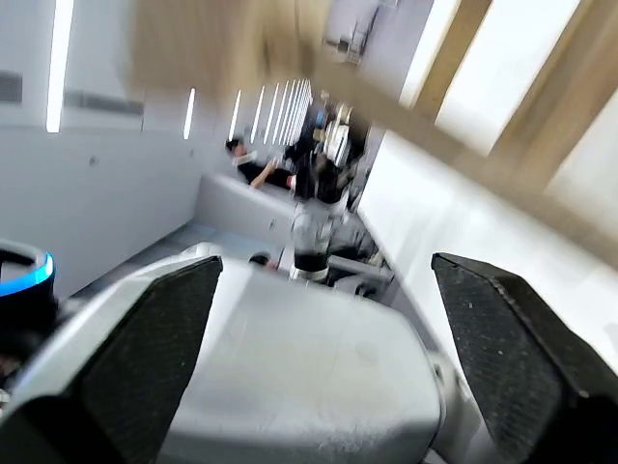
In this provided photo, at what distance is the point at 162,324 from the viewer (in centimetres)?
6.7

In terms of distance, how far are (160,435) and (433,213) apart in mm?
411

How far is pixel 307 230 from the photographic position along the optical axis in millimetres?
459

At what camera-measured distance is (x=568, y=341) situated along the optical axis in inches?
2.18

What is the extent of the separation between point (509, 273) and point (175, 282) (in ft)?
0.27

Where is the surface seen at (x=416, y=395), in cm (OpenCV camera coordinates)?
(7.1, 11.2, 22.0)

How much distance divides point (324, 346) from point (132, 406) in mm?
183

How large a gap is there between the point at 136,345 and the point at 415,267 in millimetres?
401

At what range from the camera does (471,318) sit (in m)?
0.08

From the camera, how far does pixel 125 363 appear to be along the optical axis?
56 millimetres

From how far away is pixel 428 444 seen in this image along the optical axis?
21.5cm

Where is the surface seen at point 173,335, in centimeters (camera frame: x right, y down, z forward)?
(-3.6, 2.2, 7.1)

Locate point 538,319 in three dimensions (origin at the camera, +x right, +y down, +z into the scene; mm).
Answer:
(43, 15, 59)

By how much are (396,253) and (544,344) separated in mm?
460

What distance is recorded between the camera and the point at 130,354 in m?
0.06

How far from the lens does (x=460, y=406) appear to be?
251 millimetres

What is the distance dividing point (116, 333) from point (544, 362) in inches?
3.11

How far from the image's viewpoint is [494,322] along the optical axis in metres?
0.07
